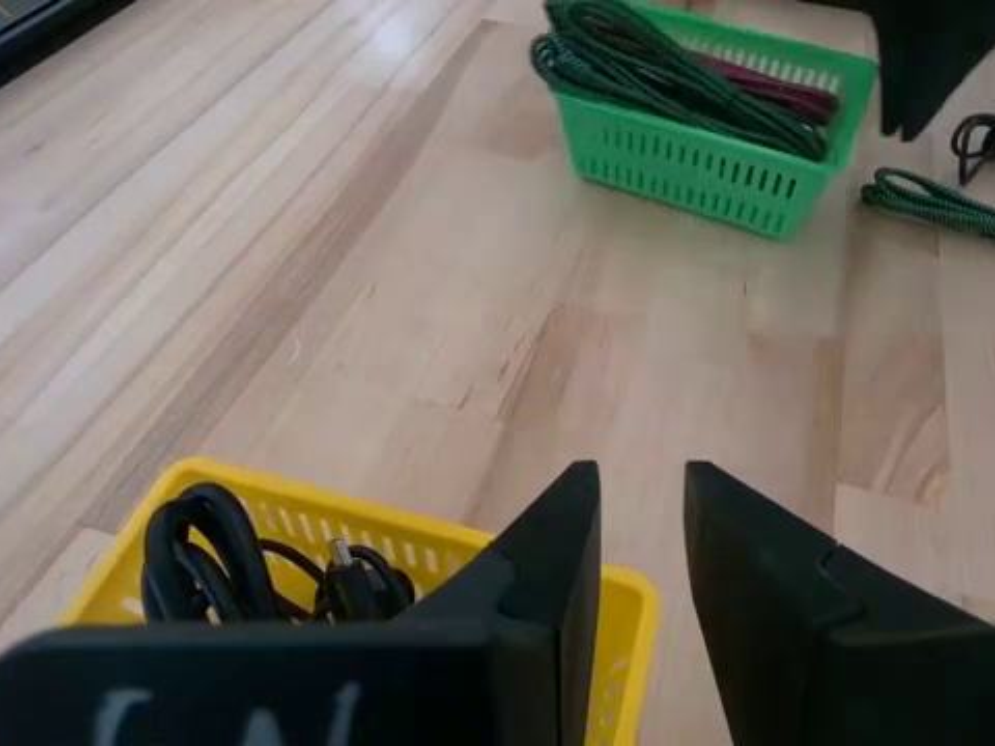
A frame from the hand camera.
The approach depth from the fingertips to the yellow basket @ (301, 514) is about 0.08m.
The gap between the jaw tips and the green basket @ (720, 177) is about 0.27m.
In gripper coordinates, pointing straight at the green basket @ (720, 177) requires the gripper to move up.
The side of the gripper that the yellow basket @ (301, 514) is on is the left.
